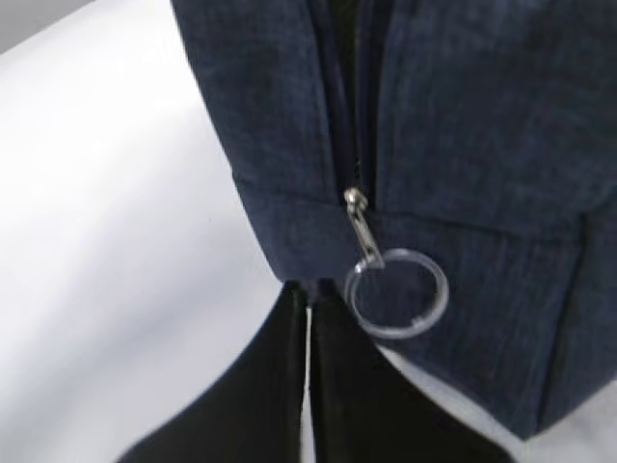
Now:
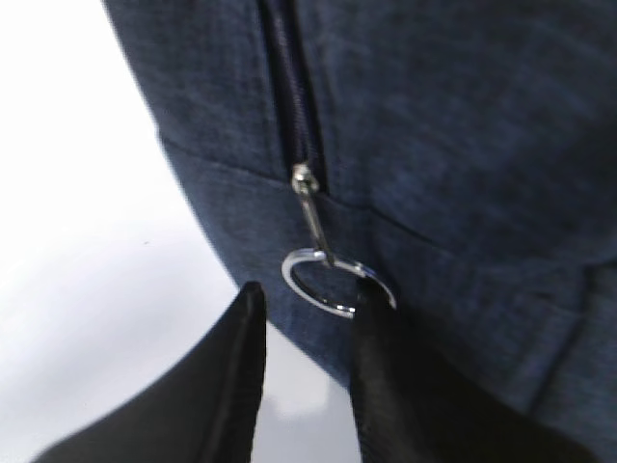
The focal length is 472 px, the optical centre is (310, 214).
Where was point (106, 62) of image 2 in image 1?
[161, 96]
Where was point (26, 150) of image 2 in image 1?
[107, 176]
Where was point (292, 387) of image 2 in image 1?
hidden
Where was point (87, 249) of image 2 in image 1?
[171, 251]
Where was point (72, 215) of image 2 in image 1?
[155, 225]
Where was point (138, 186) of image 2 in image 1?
[204, 199]
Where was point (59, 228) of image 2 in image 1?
[146, 236]
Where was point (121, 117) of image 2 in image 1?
[182, 143]
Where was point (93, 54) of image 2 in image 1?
[148, 90]
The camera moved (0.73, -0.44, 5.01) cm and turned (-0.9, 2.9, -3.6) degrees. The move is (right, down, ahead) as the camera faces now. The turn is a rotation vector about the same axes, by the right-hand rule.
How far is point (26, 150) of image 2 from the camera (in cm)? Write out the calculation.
Match in image 1: (107, 176)
Lens distortion: small
Corrected for the turn = (107, 176) rotated by (0.9, -2.9, 3.6) degrees = (81, 154)
Parallax in x = 81 - 26 = 55 px
Pixels from centre = 81 - 310 = -229 px
Depth = (focal length × move right - pixels from centre × move ahead) / parallax = (472 × 0.73 - (-229) × 5.01) / 55 = (344.56 - (-1147.29)) / 55 = 1491.85 / 55 = 27.1 cm
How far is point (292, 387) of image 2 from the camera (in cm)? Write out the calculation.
Match in image 1: hidden, so can't triangulate
Estimated depth ≈ 15.6 cm
